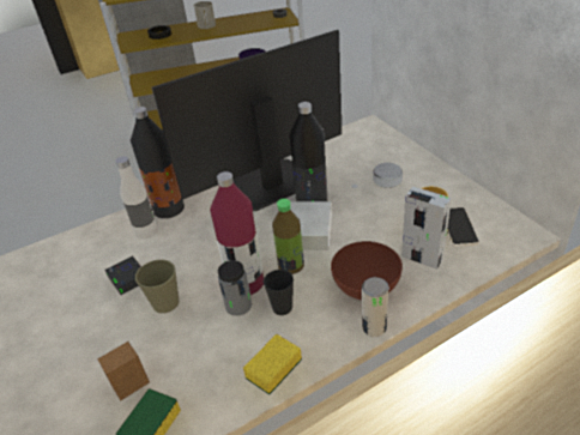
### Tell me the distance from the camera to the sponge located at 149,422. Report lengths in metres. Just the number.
1.01

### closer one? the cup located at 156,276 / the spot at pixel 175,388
spot at pixel 175,388

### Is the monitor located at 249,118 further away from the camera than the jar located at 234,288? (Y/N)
Y

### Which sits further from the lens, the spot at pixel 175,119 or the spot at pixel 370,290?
spot at pixel 175,119

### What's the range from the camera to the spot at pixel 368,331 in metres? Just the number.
1.15

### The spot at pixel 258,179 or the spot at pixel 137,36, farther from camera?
spot at pixel 137,36

